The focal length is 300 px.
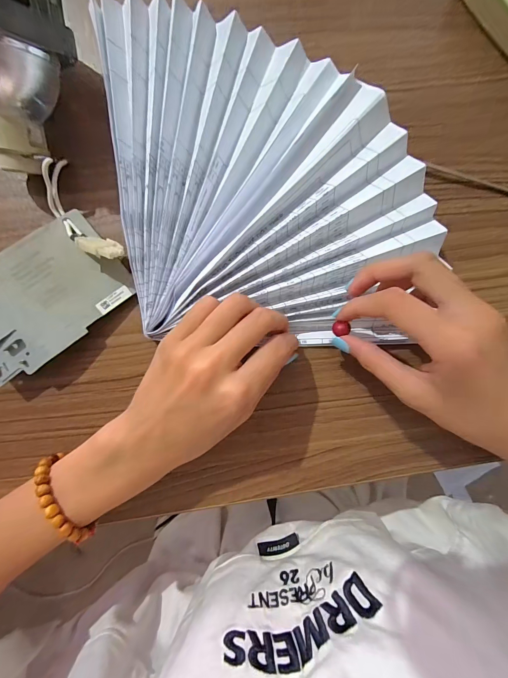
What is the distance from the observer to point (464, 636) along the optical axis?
0.145 m

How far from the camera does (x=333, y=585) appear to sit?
18.5 centimetres

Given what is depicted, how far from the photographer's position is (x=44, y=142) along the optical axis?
0.201 meters

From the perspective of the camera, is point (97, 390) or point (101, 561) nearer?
point (97, 390)

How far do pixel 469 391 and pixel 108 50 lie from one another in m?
0.284

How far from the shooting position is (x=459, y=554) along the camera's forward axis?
0.809 ft

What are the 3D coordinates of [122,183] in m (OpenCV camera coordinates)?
(-0.082, -0.097, 0.198)

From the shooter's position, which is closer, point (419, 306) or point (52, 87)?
point (419, 306)

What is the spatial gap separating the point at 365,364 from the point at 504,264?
145mm

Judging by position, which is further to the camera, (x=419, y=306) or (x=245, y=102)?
(x=245, y=102)

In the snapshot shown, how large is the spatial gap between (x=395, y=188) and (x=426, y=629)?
0.254 metres

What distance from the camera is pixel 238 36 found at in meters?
0.206

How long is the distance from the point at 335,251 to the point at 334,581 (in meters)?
0.215

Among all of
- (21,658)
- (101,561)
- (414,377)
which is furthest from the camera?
(101,561)

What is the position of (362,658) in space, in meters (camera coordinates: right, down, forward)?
(0.054, 0.158, 0.142)

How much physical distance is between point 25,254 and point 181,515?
1.150 ft

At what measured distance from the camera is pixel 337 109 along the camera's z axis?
20.2 cm

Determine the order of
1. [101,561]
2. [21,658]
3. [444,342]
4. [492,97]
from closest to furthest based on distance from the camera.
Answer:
1. [444,342]
2. [21,658]
3. [492,97]
4. [101,561]

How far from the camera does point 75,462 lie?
173 mm

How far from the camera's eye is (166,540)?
380mm

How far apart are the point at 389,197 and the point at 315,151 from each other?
57 mm

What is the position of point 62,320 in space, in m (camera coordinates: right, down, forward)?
(-0.123, -0.011, 0.198)

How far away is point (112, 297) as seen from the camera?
20.4 centimetres
